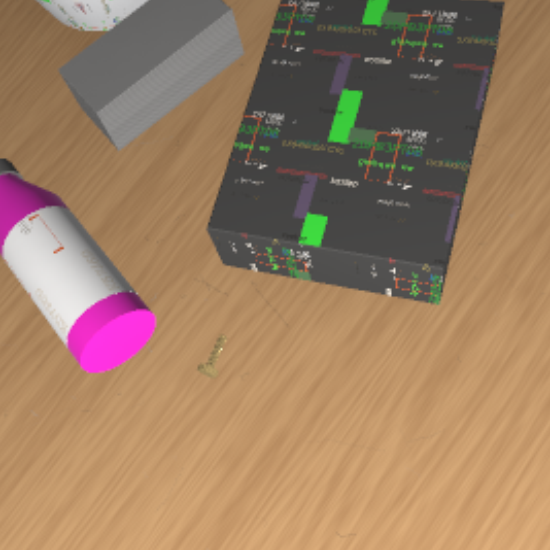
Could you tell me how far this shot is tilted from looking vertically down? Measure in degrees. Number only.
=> 26
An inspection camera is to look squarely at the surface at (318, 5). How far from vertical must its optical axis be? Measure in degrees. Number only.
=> 0
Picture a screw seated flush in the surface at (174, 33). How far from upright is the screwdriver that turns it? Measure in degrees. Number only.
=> 0
